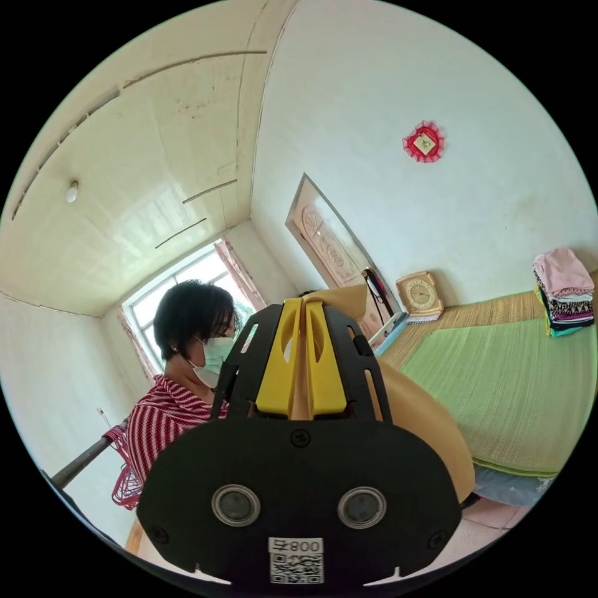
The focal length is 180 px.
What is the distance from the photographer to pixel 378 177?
1.097 m

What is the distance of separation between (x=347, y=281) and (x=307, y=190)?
1321 millimetres

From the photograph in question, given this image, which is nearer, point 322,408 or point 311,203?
point 322,408

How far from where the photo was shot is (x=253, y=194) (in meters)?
3.000

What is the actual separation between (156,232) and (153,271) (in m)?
1.175

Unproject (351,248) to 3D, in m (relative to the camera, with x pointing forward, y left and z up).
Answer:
(1.906, -0.568, 0.643)

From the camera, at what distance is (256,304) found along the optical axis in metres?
3.390

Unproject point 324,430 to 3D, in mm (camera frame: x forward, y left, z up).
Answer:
(46, -7, -39)

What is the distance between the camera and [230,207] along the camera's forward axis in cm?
298.5

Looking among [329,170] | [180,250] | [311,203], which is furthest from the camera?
[180,250]

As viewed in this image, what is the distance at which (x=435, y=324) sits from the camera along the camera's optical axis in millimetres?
1204

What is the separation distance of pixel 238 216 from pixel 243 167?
1301 millimetres

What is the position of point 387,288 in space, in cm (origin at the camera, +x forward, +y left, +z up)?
(174.3, -92.3, 17.4)

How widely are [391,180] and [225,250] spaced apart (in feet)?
11.169

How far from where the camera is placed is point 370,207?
134.6cm

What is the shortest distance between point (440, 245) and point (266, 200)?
279.6cm

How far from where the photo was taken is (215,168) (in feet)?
6.329

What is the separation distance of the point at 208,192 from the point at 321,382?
3.257 meters

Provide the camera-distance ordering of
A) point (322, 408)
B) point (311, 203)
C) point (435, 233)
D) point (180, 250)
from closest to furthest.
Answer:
point (322, 408)
point (435, 233)
point (311, 203)
point (180, 250)

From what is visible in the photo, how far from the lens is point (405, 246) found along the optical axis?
1291mm

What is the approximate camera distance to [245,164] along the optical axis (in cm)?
221.0

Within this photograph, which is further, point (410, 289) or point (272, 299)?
point (272, 299)

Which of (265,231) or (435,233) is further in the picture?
(265,231)
